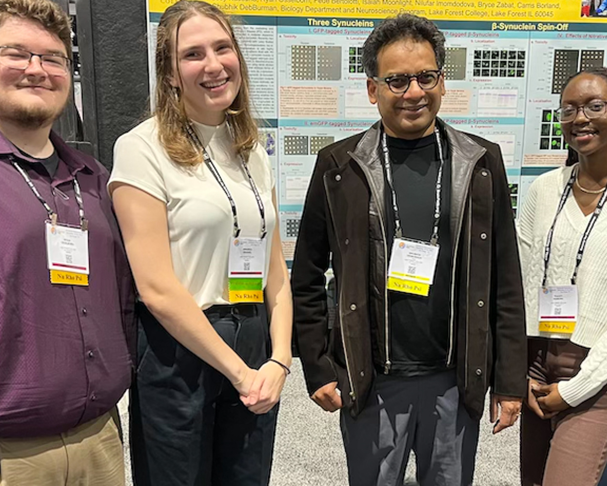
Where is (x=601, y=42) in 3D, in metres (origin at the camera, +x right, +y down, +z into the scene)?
(1.03, -0.69, 2.16)

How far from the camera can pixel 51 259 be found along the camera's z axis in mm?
1309

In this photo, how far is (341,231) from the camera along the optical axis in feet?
5.36

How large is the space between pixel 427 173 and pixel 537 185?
13.6 inches

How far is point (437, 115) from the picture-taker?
6.87 ft

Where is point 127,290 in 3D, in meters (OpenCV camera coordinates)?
(-0.41, 0.11, 1.49)

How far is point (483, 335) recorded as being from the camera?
5.16 ft

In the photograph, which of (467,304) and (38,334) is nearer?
(38,334)

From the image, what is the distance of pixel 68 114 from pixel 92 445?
3.82ft

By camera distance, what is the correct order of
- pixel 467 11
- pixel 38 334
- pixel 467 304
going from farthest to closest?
1. pixel 467 11
2. pixel 467 304
3. pixel 38 334

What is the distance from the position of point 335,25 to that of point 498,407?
1314mm

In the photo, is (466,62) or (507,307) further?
(466,62)

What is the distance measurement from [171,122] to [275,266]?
44 cm

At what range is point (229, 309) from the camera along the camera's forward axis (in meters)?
1.55

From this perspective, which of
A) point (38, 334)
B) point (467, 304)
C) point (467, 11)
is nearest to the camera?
point (38, 334)

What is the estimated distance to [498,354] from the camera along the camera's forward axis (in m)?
1.62

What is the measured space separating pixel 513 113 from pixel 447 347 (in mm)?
999

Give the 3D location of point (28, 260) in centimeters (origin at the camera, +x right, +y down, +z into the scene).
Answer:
(-54, 4, 128)

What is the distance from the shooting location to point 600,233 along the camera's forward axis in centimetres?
154

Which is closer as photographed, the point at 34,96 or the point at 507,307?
the point at 34,96

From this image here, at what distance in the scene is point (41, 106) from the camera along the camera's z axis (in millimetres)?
1345

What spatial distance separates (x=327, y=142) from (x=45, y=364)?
1.25 m

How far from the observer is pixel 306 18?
2104 mm
